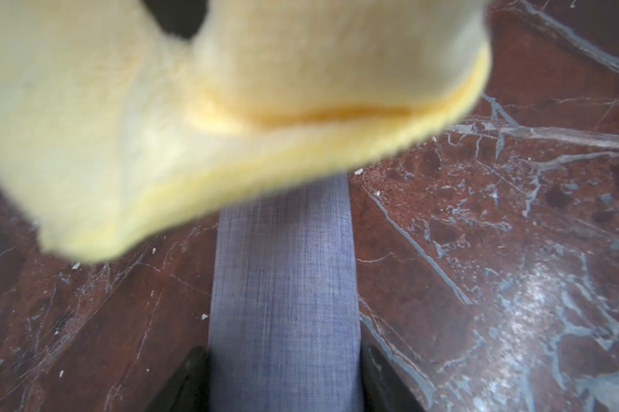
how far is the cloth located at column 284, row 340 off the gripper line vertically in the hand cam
up by 0.6 in
